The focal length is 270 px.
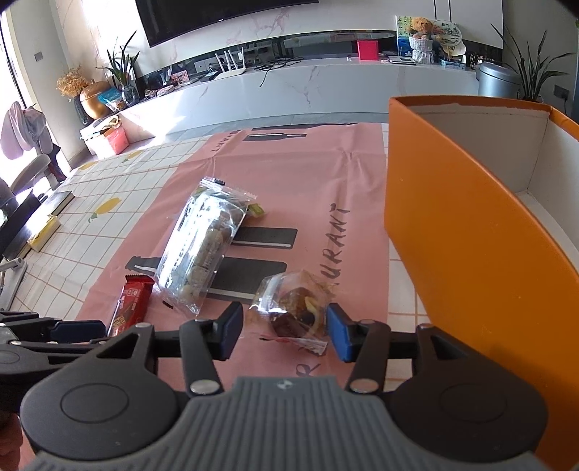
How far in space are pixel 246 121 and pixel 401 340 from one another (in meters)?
1.70

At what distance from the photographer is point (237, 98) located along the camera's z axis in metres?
1.47

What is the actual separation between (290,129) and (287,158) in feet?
0.31

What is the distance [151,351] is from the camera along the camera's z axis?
0.243ft

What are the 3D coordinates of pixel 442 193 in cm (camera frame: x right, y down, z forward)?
(8.0, -2.7, 12.1)

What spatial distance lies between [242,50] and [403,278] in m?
1.81

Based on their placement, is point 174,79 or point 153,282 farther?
point 174,79

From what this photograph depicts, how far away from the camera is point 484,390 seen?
0.05 metres

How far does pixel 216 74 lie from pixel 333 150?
1.62m

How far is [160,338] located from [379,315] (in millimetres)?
140

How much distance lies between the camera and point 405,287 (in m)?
0.18

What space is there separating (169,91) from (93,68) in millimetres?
1016

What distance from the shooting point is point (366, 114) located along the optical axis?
4.467ft

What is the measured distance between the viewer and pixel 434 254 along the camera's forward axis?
0.15 metres

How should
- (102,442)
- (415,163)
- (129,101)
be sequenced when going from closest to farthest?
(102,442), (415,163), (129,101)

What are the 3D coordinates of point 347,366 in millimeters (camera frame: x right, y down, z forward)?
(37, 73, 149)

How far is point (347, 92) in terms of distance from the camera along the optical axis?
4.313 feet

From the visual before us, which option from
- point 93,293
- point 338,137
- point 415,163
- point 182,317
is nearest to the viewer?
point 415,163

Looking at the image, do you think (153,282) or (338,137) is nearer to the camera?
(153,282)

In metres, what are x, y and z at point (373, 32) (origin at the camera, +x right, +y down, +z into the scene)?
(0.527, -1.290, 1.204)

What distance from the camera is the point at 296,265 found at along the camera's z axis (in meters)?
0.21

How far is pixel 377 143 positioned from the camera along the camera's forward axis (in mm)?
324

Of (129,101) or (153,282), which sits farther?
(129,101)
